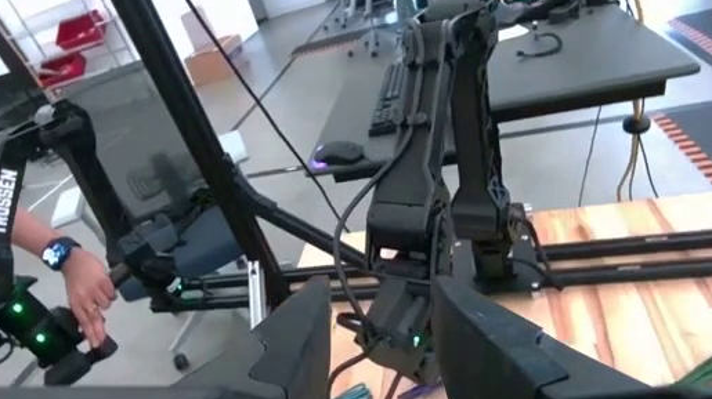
What distance is pixel 62,184 from the camera at (m)?
About 4.1m
Tell me which of pixel 578,95 and pixel 114,170 sits nearer to the lens.
Pixel 578,95
How far does the camera sit from pixel 675,188 (m)?
About 2.0m
Determine whether pixel 546,176 is positioned at a distance of less than 1m from the camera.
No
Check whether the distance from the camera to pixel 642,129 is below 0.7m.
No
Let me check the distance from pixel 62,184 to pixel 642,129. Measure in m.
About 4.5m
